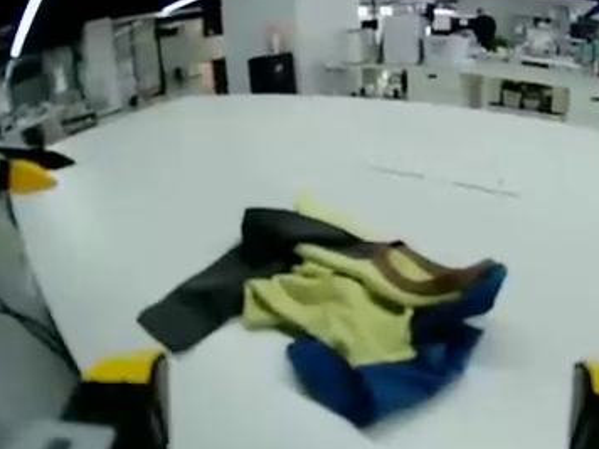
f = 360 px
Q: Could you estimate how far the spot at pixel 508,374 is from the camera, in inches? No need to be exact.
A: Approximately 9 in
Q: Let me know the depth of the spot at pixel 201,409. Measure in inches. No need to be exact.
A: Approximately 10 in
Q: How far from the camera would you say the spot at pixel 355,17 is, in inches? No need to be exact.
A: Approximately 122 in
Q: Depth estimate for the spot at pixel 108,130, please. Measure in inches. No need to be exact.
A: Approximately 55 in
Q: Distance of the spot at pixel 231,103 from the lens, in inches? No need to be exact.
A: Approximately 57 in
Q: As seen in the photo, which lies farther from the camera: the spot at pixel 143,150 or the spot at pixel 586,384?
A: The spot at pixel 143,150
